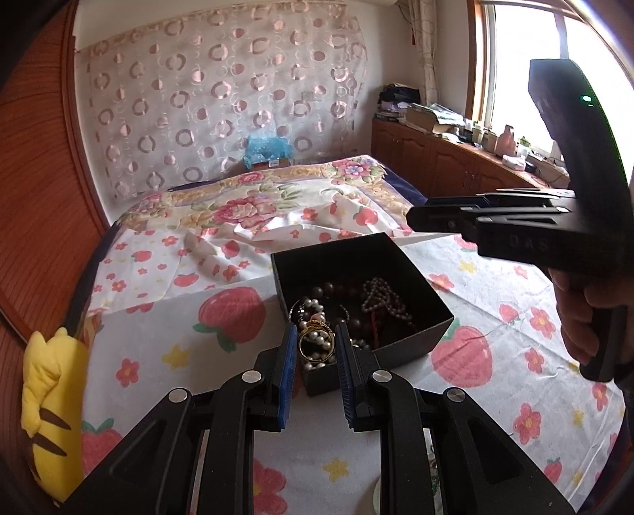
How far apart, point to point, are the spot at 289,164 and the spot at 147,96?
(a) 1.3 meters (b) 0.2 meters (c) 0.4 meters (d) 0.7 meters
a
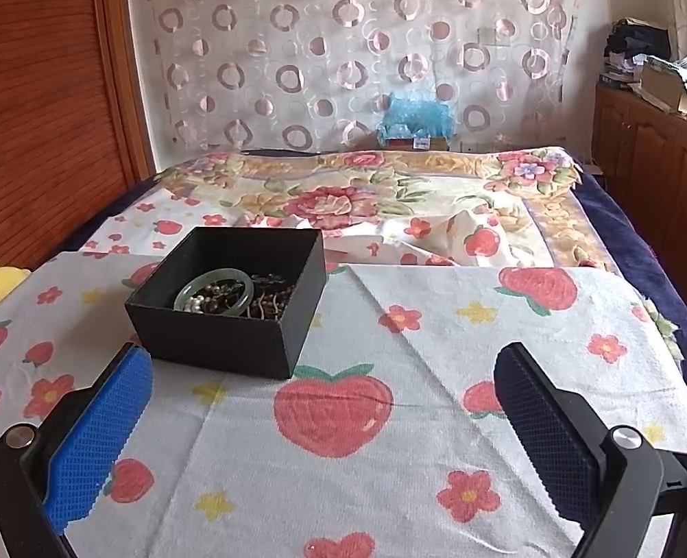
How far apart, point to point, are the spot at 583,4 and the spot at 509,147?
(a) 0.5 meters (b) 0.9 meters
b
